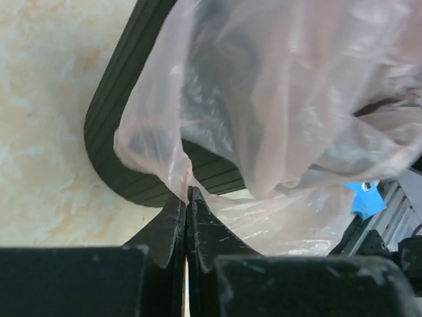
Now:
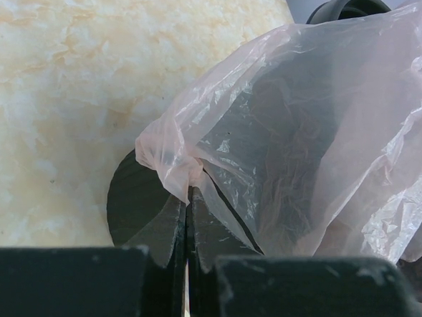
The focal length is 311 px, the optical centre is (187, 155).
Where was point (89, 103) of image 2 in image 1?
[57, 50]
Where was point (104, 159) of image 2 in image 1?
[77, 97]
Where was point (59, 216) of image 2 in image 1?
[39, 144]
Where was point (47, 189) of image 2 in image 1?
[25, 122]
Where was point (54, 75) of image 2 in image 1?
[21, 27]
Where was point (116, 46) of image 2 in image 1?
[78, 1]
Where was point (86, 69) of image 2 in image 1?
[51, 22]
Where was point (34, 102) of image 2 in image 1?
[5, 50]
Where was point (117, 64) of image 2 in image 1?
[81, 17]
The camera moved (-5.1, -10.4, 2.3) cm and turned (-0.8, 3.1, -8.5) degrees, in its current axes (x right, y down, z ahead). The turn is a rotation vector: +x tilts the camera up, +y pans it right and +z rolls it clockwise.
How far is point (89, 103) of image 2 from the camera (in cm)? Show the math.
Same point in image 1: (57, 50)
Lens distortion: small
Corrected for the turn = (57, 50) rotated by (0.8, -3.1, 8.5) degrees = (54, 23)
Disparity in y = 23 − 103 = -80 px
Pixels from centre = 23 − 155 = -132 px
Depth = (focal length × move down − pixels from centre × move ahead) / disparity = (311 × (-10.4) − (-132) × 2.3) / (-80) = (-3234.4 − (-303.6)) / (-80) = -2930.8 / (-80) = 36.6 cm
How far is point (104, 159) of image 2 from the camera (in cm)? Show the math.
Same point in image 1: (77, 97)
Lens distortion: small
Corrected for the turn = (77, 97) rotated by (0.8, -3.1, 8.5) degrees = (68, 74)
Disparity in y = 74 − 159 = -85 px
Pixels from centre = 74 − 155 = -81 px
Depth = (focal length × move down − pixels from centre × move ahead) / disparity = (311 × (-10.4) − (-81) × 2.3) / (-85) = (-3234.4 − (-186.3)) / (-85) = -3048.1 / (-85) = 35.9 cm
